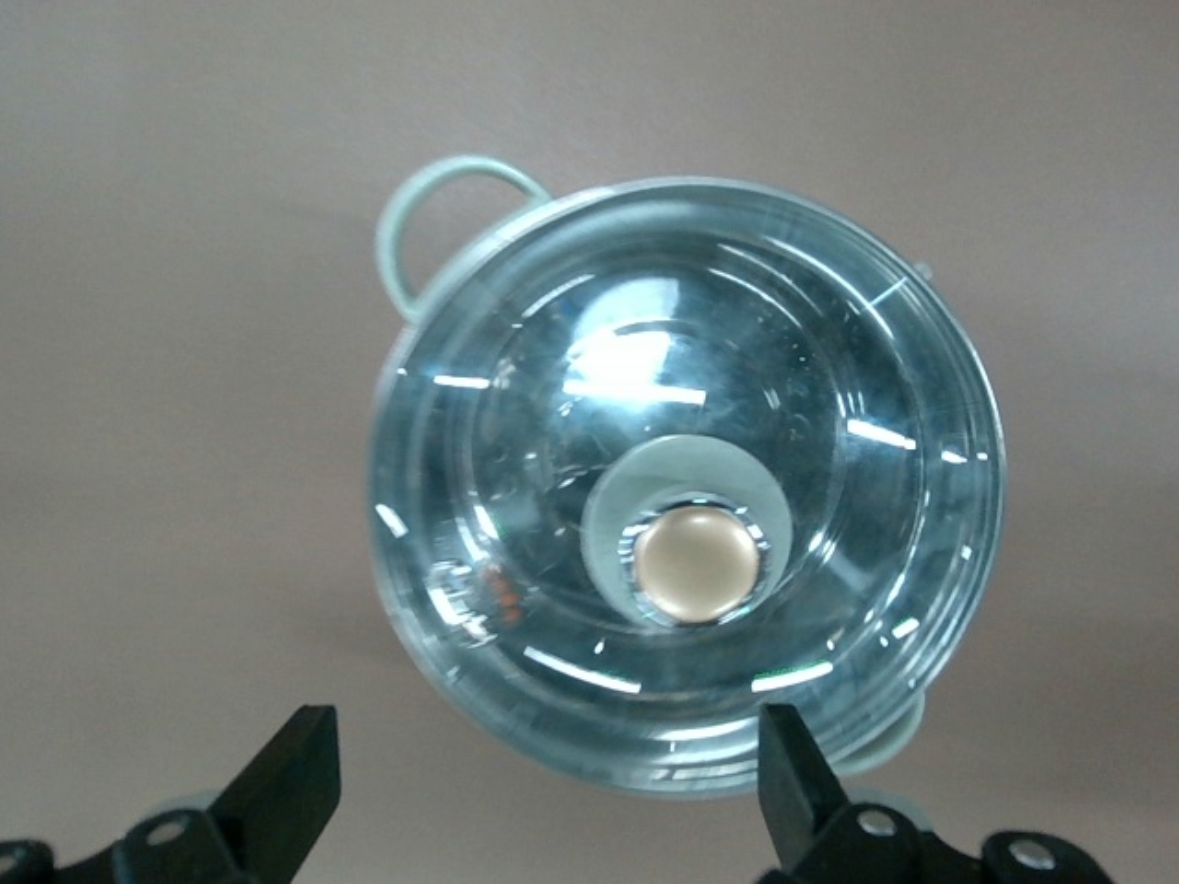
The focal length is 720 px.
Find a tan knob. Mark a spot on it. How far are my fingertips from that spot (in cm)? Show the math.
Where the fingertips would meet: pixel (550, 720), depth ~ 16.4 cm
Tan knob: pixel (697, 560), depth ~ 21.8 cm
Forward = object depth - fingertip depth = 21.8 - 16.4 = 5.4 cm
Right of the fingertips ~ 4.1 cm
Down from the fingertips ~ -2.8 cm
Total distance = sqrt(forward**2 + right**2 + down**2) = sqrt(5.4**2 + 4.1**2 + (-2.8)**2) = 7.3 cm
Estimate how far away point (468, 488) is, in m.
0.31
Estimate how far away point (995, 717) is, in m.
0.45
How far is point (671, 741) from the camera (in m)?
0.30
